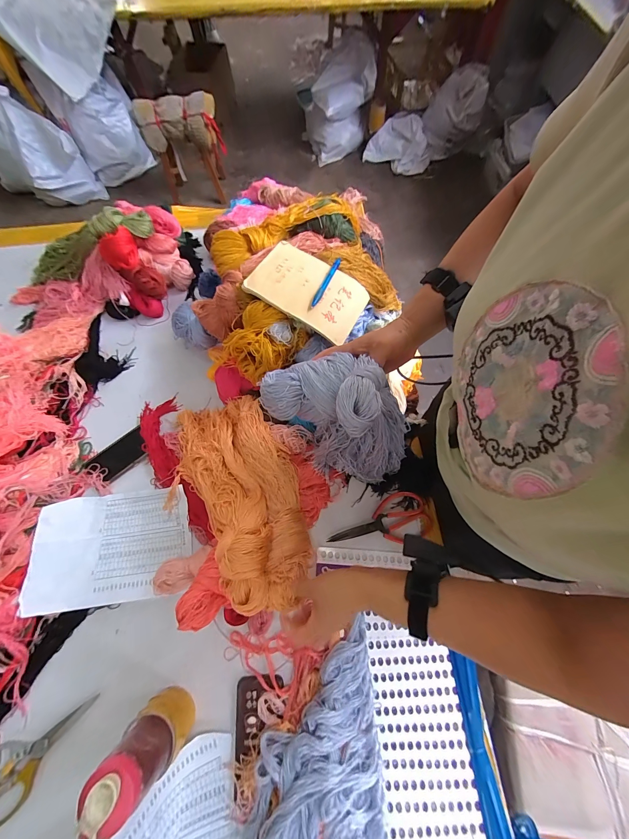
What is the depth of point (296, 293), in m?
0.543
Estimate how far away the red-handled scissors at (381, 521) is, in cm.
60.1
